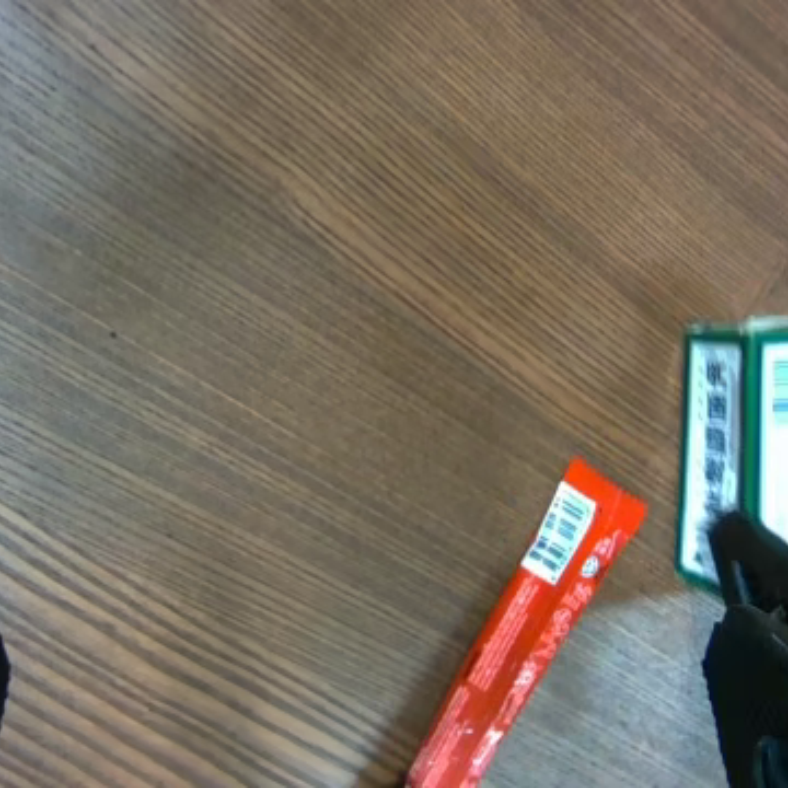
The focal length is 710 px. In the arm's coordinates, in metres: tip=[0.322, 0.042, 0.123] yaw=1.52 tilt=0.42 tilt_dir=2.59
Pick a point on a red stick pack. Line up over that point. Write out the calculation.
Red stick pack: at (594, 515)
Spot straight below the gripper: (271, 460)
Offset right in the image ~ 0.113 m
Offset up in the image ~ -0.022 m
Image right, in the arm's axes = (cos(yaw), sin(yaw)) = (cos(1.52), sin(1.52)) = (0.051, 0.999)
Image up, in the arm's axes = (-sin(yaw), cos(yaw)) = (-0.999, 0.051)
Move = offset right * image right + offset up * image up = 0.113 * (0.051, 0.999) + (-0.022) * (-0.999, 0.051) = (0.028, 0.112) m
Target = tip + move = (0.322, 0.042) + (0.028, 0.112) = (0.350, 0.154) m
Length of the move = sqrt(0.028**2 + 0.112**2) = 0.115 m
Lined up before the move (within 0.02 m)? 0.115 >= 0.02, so no
